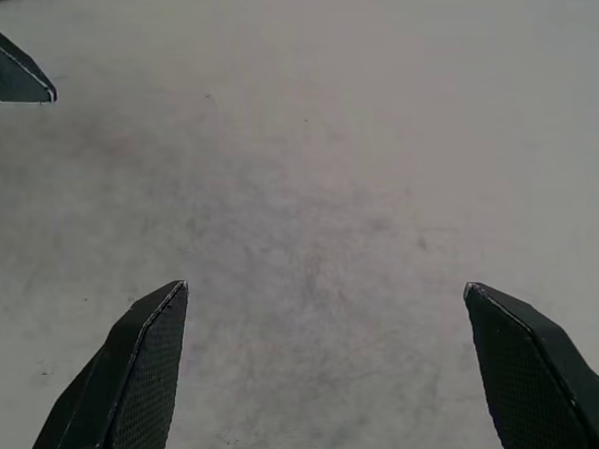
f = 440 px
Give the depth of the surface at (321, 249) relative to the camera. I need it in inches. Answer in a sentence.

The distance between the lens and the surface at (321, 249) is 7.8 inches.

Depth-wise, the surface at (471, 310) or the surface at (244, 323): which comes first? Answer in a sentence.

Looking at the surface at (471, 310) and the surface at (244, 323), what sits nearer the lens is the surface at (471, 310).

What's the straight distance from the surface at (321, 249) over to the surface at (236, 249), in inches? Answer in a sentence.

Measured point to point, the surface at (321, 249) and the surface at (236, 249) are 1.5 inches apart.

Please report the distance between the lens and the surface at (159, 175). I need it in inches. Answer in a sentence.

The surface at (159, 175) sits 8.9 inches from the camera.

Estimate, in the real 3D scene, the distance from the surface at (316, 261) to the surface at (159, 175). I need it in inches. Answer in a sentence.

The distance of the surface at (316, 261) from the surface at (159, 175) is about 3.8 inches.

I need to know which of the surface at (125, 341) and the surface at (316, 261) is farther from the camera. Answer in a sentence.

In terms of distance to the camera, between the surface at (125, 341) and the surface at (316, 261) the larger belongs to the surface at (316, 261).

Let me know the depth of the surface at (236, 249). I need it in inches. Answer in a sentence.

The depth of the surface at (236, 249) is 7.7 inches.

